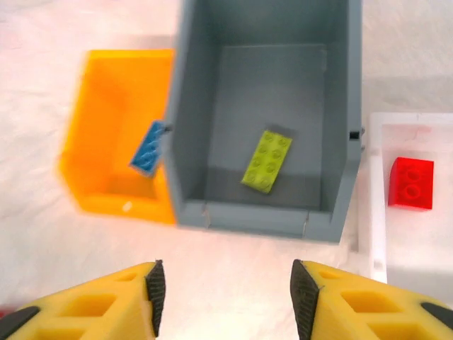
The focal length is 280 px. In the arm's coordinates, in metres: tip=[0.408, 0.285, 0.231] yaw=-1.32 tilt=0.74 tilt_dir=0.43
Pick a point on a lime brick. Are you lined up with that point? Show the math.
Lime brick: at (267, 161)
Spot straight below the gripper: (260, 255)
Error right in the picture: about 0.013 m
Error up in the picture: about 0.097 m
Picture right, in the arm's axes = (cos(yaw), sin(yaw)) = (cos(-1.32), sin(-1.32)) = (0.248, -0.969)
Picture up, in the arm's axes = (-sin(yaw), cos(yaw)) = (0.969, 0.248)
Move = error right * picture right + error up * picture up = 0.013 * (0.248, -0.969) + 0.097 * (0.969, 0.248) = (0.097, 0.011) m
New position = tip + move = (0.408, 0.285) + (0.097, 0.011) = (0.505, 0.296) m
Length of the move = sqrt(0.097^2 + 0.011^2) = 0.098 m
Lined up (within 0.02 m)? 0.098 >= 0.02, so no
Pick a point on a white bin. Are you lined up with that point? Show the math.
White bin: at (375, 212)
Spot straight below the gripper: (260, 255)
Error right in the picture: about 0.096 m
Error up in the picture: about 0.034 m
Picture right, in the arm's axes = (cos(yaw), sin(yaw)) = (cos(-1.32), sin(-1.32)) = (0.248, -0.969)
Picture up, in the arm's axes = (-sin(yaw), cos(yaw)) = (0.969, 0.248)
Move = error right * picture right + error up * picture up = 0.096 * (0.248, -0.969) + 0.034 * (0.969, 0.248) = (0.057, -0.085) m
New position = tip + move = (0.408, 0.285) + (0.057, -0.085) = (0.465, 0.200) m
Length of the move = sqrt(0.057^2 + (-0.085)^2) = 0.102 m
Lined up (within 0.02 m)? 0.102 >= 0.02, so no
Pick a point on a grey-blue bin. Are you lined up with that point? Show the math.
Grey-blue bin: at (190, 142)
Spot straight below the gripper: (260, 255)
Error right in the picture: about -0.058 m
Error up in the picture: about 0.106 m
Picture right, in the arm's axes = (cos(yaw), sin(yaw)) = (cos(-1.32), sin(-1.32)) = (0.248, -0.969)
Picture up, in the arm's axes = (-sin(yaw), cos(yaw)) = (0.969, 0.248)
Move = error right * picture right + error up * picture up = -0.058 * (0.248, -0.969) + 0.106 * (0.969, 0.248) = (0.088, 0.082) m
New position = tip + move = (0.408, 0.285) + (0.088, 0.082) = (0.496, 0.367) m
Length of the move = sqrt(0.088^2 + 0.082^2) = 0.120 m
Lined up (within 0.02 m)? 0.120 >= 0.02, so no
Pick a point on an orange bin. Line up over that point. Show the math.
Orange bin: at (107, 142)
Spot straight below the gripper: (260, 255)
Error right in the picture: about -0.181 m
Error up in the picture: about 0.135 m
Picture right, in the arm's axes = (cos(yaw), sin(yaw)) = (cos(-1.32), sin(-1.32)) = (0.248, -0.969)
Picture up, in the arm's axes = (-sin(yaw), cos(yaw)) = (0.969, 0.248)
Move = error right * picture right + error up * picture up = -0.181 * (0.248, -0.969) + 0.135 * (0.969, 0.248) = (0.086, 0.209) m
New position = tip + move = (0.408, 0.285) + (0.086, 0.209) = (0.494, 0.494) m
Length of the move = sqrt(0.086^2 + 0.209^2) = 0.226 m
Already lined up (within 0.02 m)? 0.226 >= 0.02, so no
